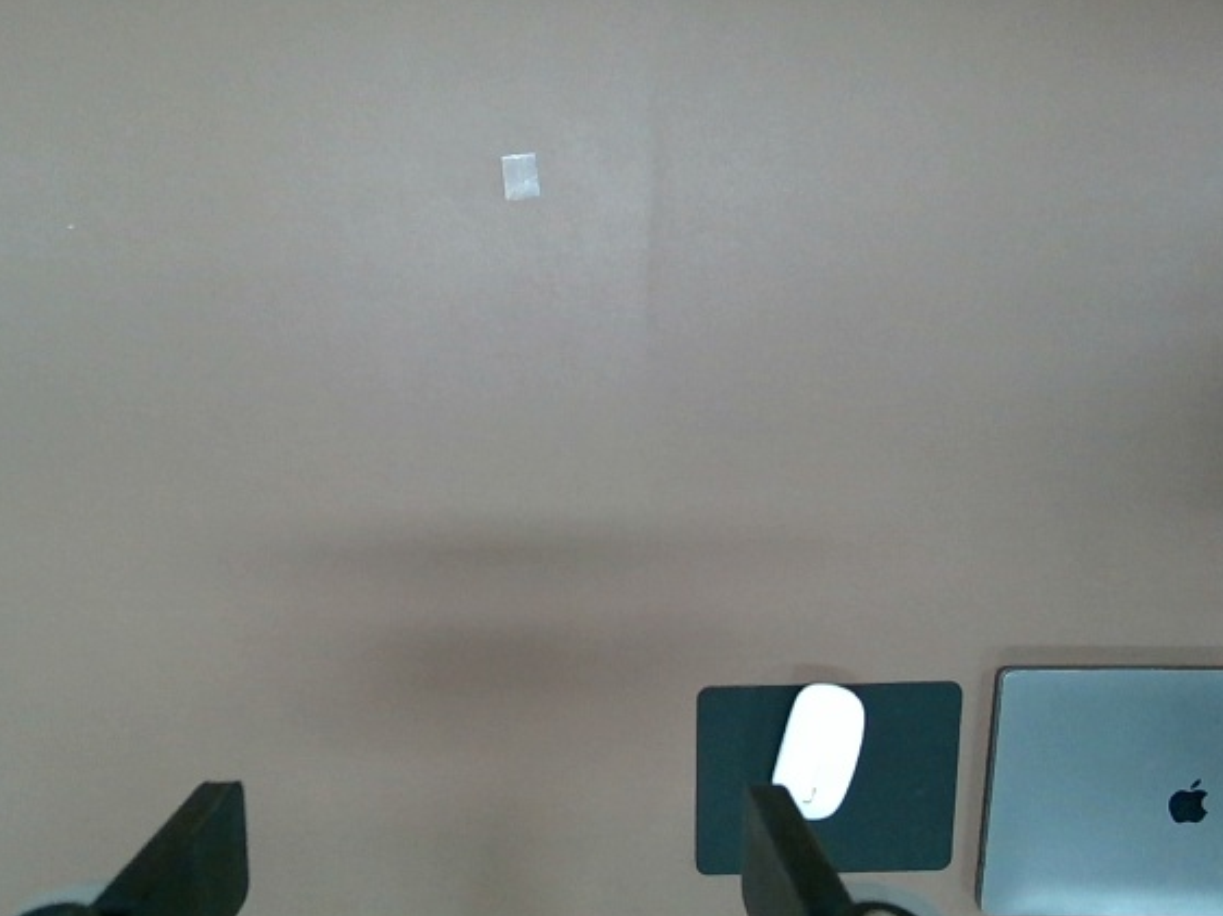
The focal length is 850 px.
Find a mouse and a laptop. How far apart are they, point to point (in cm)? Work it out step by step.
Mouse: at (819, 751), depth ≈ 65.0 cm
Laptop: at (1110, 821), depth ≈ 67.3 cm
Difference across the image ≈ 25.2 cm
Depth difference = 67.3 - 65.0 = 2.3 cm
Straight-line distance = sqrt(difference across the image^2 + depth difference^2) = sqrt(25.2^2 + 2.3^2) = 25.3 cm
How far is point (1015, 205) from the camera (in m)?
0.59
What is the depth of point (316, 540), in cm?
64.1
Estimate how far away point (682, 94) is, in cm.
58.0
